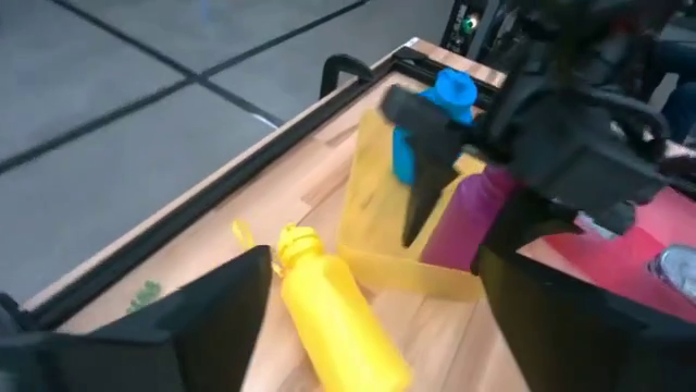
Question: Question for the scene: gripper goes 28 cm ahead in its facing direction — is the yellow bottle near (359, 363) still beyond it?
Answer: Nope

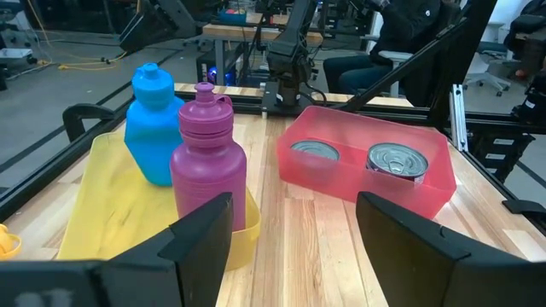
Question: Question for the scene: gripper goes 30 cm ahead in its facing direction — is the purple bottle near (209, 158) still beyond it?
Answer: Nope

